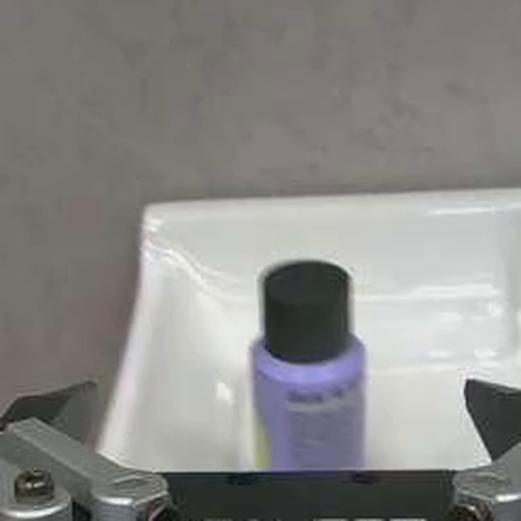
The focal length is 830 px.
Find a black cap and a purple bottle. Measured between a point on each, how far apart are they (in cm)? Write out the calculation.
Black cap: pixel (306, 293), depth ≈ 29.8 cm
Purple bottle: pixel (306, 356), depth ≈ 30.1 cm
Gap across the image ≈ 2.3 cm
Depth gap = 30.1 - 29.8 = 0.3 cm
Distance = √(gap across the image² + depth gap²) = √(2.3² + 0.3²) = 2.3 cm
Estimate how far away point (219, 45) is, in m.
0.470
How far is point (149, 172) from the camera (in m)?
0.503
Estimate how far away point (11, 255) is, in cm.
52.9
